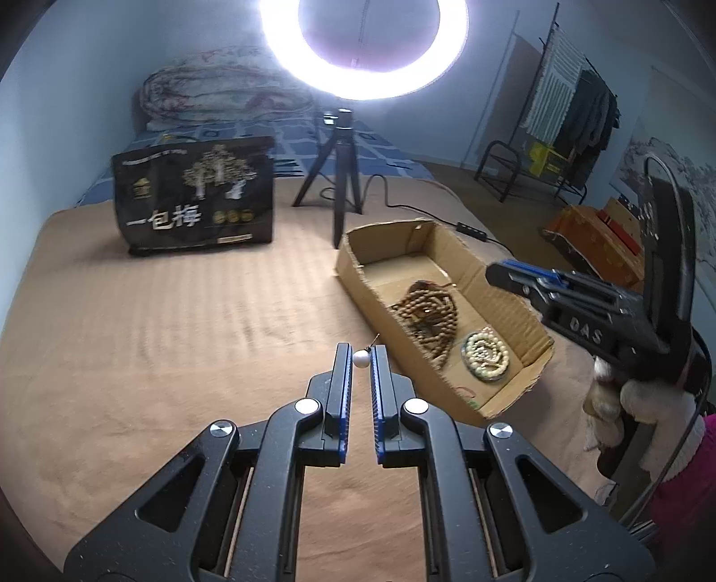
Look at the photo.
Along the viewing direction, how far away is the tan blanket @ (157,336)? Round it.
24 cm
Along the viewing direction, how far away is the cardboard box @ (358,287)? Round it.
31 cm
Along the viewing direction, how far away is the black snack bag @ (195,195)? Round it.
30 cm
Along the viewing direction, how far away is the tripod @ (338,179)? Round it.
38 cm
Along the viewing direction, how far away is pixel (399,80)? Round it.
29 cm
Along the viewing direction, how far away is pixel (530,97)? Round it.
129 cm
